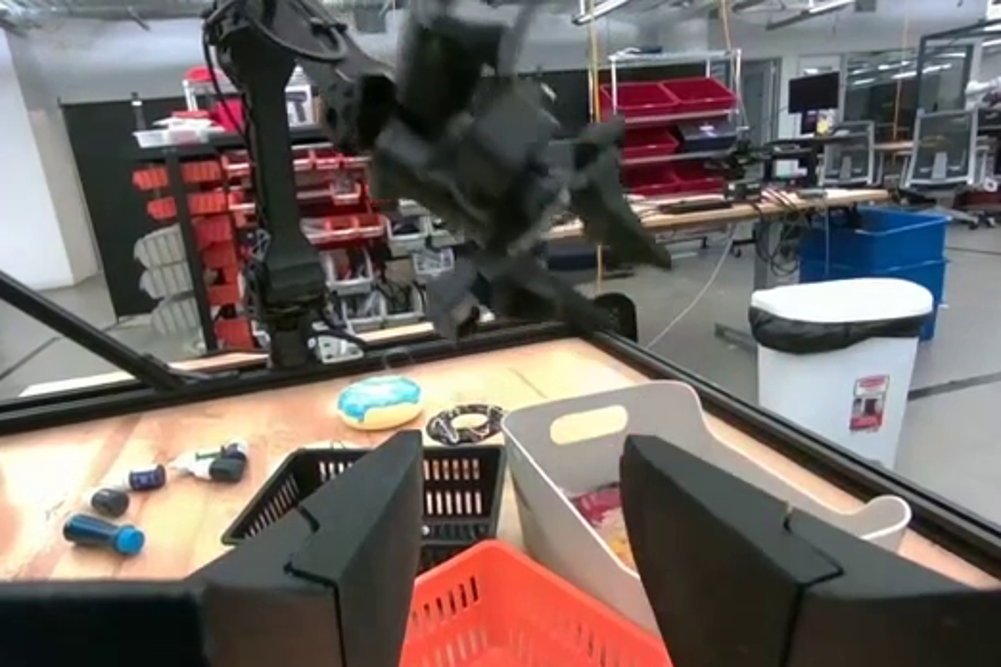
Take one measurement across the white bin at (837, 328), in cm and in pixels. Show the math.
Physical span ≈ 43.0 cm
Opposite edges: (755, 339), (910, 377)
Span in the image = √((910 - 755)² + (377 - 339)²) = 160 px
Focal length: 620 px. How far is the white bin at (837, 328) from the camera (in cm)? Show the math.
Depth = focal length × physical span / span in the image = 620 × 43.0 / 160 = 166.6 cm
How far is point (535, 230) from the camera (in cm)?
38.1
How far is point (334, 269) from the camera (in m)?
2.31
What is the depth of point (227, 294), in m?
2.56
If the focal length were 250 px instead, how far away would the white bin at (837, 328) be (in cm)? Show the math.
Depth = focal length × physical span / span in the image = 250 × 43.0 / 160 = 67.2 cm
